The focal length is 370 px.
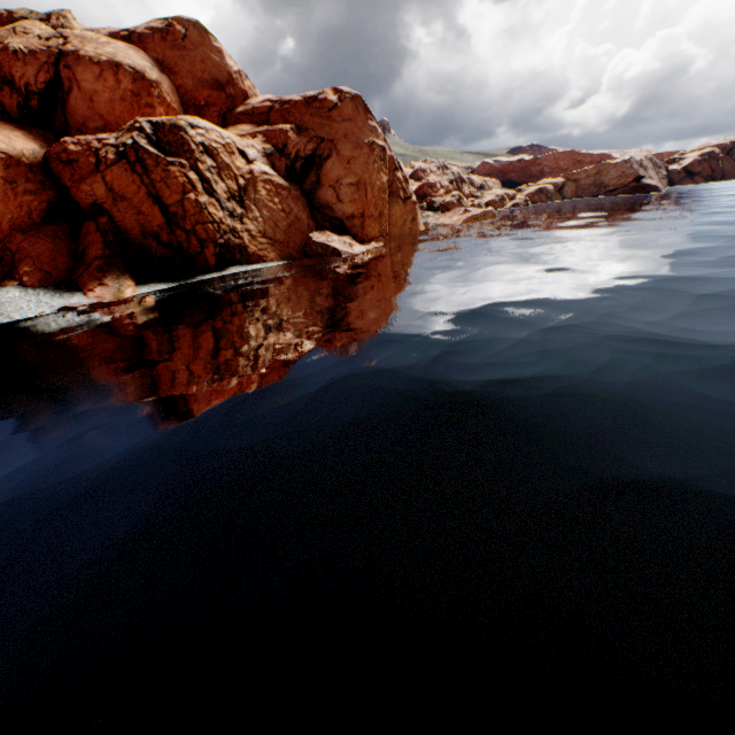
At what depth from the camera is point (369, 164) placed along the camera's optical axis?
49344 mm

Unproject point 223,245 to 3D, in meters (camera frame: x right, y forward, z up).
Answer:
(-15.91, 40.56, 13.50)

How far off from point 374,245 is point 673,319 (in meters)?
36.8

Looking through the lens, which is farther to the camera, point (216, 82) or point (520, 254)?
point (216, 82)

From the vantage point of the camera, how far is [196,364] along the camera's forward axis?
1689 cm

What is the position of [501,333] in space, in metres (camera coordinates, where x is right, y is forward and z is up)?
(6.05, 16.61, 1.53)

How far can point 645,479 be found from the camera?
8.09m

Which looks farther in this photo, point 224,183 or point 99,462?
point 224,183

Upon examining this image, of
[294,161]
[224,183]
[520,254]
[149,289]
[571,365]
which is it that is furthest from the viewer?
[294,161]

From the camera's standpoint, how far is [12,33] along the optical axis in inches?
1676

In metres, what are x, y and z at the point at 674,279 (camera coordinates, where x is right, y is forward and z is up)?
(17.86, 21.36, 5.11)

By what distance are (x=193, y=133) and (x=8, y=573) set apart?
43.9m

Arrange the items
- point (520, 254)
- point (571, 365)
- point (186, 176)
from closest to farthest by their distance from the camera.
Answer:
point (571, 365) → point (520, 254) → point (186, 176)

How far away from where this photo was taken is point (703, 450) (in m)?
8.70

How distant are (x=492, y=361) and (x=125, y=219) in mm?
40466

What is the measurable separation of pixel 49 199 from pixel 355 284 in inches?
1342

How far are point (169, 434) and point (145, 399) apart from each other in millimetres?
3554

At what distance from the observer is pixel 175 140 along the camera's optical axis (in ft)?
125

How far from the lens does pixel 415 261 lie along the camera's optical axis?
3544 centimetres

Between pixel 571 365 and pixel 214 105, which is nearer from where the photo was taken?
pixel 571 365

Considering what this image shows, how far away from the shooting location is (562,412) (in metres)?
10.6

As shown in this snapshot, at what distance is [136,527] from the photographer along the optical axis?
8.31 metres

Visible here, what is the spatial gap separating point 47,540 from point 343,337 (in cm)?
1280
